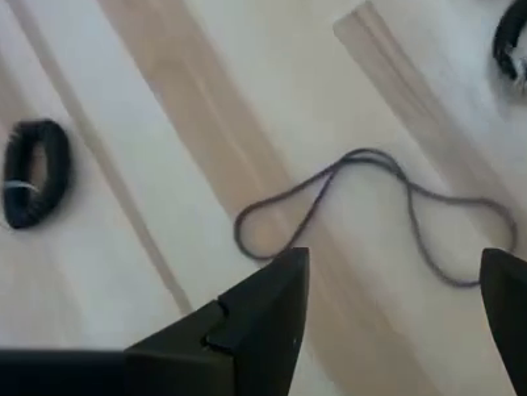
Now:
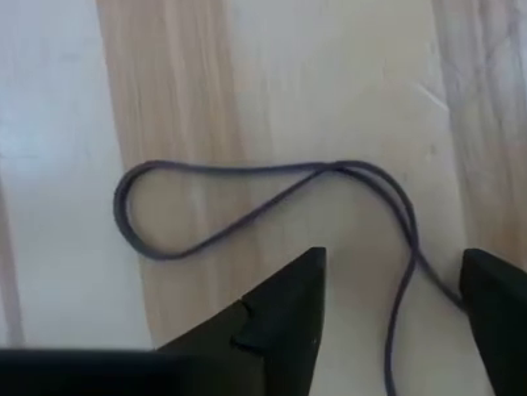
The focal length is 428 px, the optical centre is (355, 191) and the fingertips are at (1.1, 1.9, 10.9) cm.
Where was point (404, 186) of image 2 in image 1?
[383, 150]
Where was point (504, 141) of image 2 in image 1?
[427, 108]
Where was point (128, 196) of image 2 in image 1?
[239, 233]
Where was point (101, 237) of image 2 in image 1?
[232, 261]
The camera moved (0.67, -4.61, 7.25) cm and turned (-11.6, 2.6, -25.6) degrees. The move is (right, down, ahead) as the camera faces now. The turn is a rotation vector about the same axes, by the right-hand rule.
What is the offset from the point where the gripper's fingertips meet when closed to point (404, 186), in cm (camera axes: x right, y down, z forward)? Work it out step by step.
In image 1: (383, 150)
Lens distortion: small
With the camera's turn undone = (383, 150) rotated by (11.6, -2.6, 25.6) degrees = (400, 75)
Disparity in y = 75 - 186 = -111 px
Pixels from centre = 75 - 191 = -116 px
Depth = (focal length * move down - pixels from centre * move ahead) / disparity = (428 * (-4.61) - (-116) * 7.25) / (-111) = (-1973.08 - (-841)) / (-111) = -1132.08 / (-111) = 10.2 cm
Right of the camera = (x - centre x) * depth / focal length = (404 - 355) * 10.2 / 428 = 1.2 cm
Down from the camera = (y - centre y) * depth / focal length = (186 - 191) * 10.2 / 428 = -0.1 cm
From the fingertips = (right, down, depth) - fingertips = (1.2, -0.1, 10.2) - (1.1, 1.9, 10.9) = (0.1, -2.0, -0.7) cm
If I closed now, would that point be between the fingertips? no
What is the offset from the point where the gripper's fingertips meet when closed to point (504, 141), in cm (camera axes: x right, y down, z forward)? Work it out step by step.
In image 1: (427, 108)
Lens distortion: small
With the camera's turn undone = (427, 108) rotated by (11.6, -2.6, 25.6) degrees = (461, 55)
Disparity in y = 55 - 141 = -86 px
Pixels from centre = 55 - 191 = -136 px
Depth = (focal length * move down - pixels from centre * move ahead) / disparity = (428 * (-4.61) - (-136) * 7.25) / (-86) = (-1973.08 - (-986)) / (-86) = -987.08 / (-86) = 11.5 cm
Right of the camera = (x - centre x) * depth / focal length = (504 - 355) * 11.5 / 428 = 4.0 cm
Down from the camera = (y - centre y) * depth / focal length = (141 - 191) * 11.5 / 428 = -1.3 cm
From the fingertips = (right, down, depth) - fingertips = (4.0, -1.3, 11.5) - (1.1, 1.9, 10.9) = (2.9, -3.2, 0.6) cm
If I closed now, would that point be between the fingertips? no
